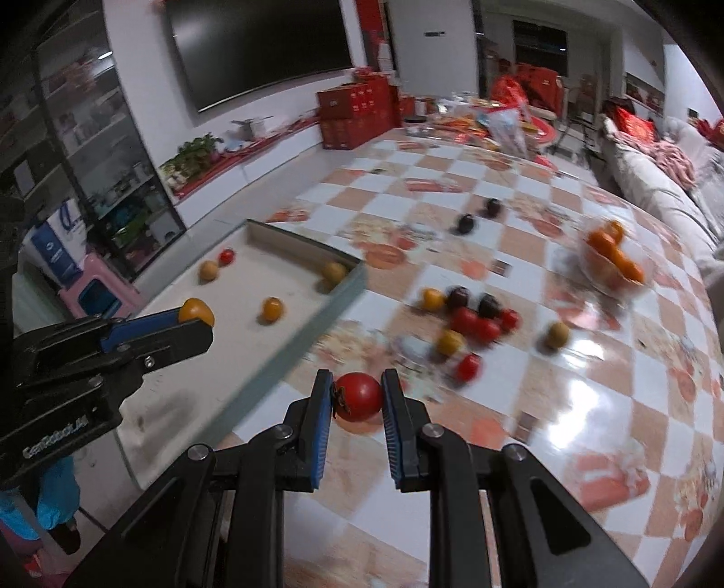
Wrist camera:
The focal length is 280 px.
Between the spot at (481,211) and the spot at (198,210), which is at greater depth? Answer: The spot at (198,210).
Work out how far the spot at (206,297) is from the camera's viewpoint. A rough figure will do. Answer: ~12 in.
Figure out whether the spot at (377,227) or the spot at (422,176) is nearer the camera. Answer: The spot at (377,227).
Tell me if the spot at (322,213) is nearer to the camera than 8 in. True or false? Answer: False.
Range to the spot at (291,468)? A rough figure will do. Answer: ~3 in.
What's the distance between the spot at (481,211) and the spot at (198,210)? A rough figure will do. Answer: ~70 in.
What is the direct line distance between the spot at (206,297) and the spot at (422,176)? A rough figure will do. Answer: ~16 in.
Any idea how far the spot at (377,227) is from the spot at (291,468)? A rough figure will do. Answer: ~13 in.
